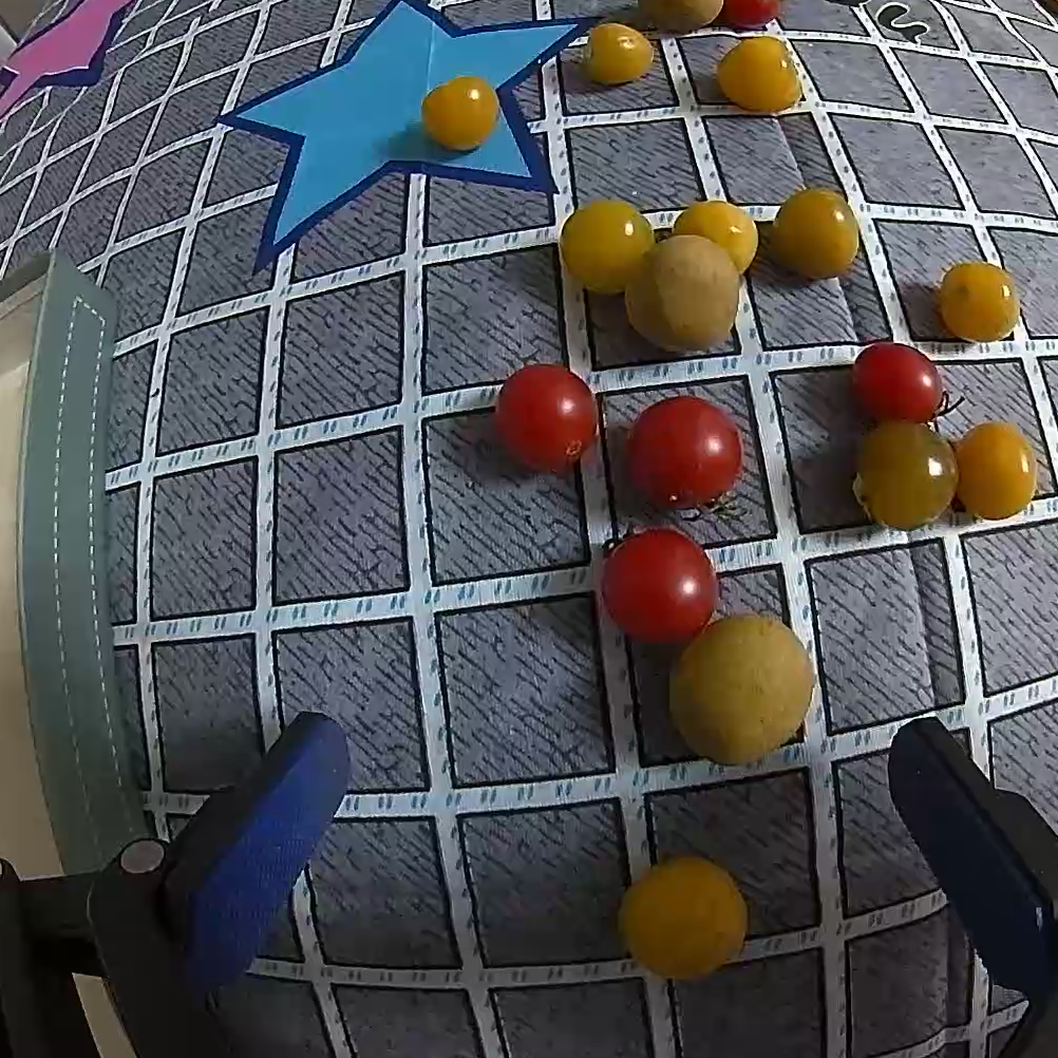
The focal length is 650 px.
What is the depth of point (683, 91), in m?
0.15
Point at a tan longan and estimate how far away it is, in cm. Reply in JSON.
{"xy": [739, 688], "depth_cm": 10.9}
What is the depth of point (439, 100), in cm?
13.9
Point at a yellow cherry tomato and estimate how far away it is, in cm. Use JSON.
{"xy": [682, 918], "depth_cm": 10.3}
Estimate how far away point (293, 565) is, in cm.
13.1
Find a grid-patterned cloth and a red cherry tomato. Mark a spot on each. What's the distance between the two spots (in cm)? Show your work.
Grid-patterned cloth: at (356, 549), depth ~ 13.1 cm
Red cherry tomato: at (659, 583), depth ~ 11.5 cm
Offset across the image ~ 6.3 cm
Depth offset = 13.1 - 11.5 = 1.6 cm
Total distance = sqrt(offset across the image**2 + depth offset**2) = sqrt(6.3**2 + 1.6**2) = 6.5 cm
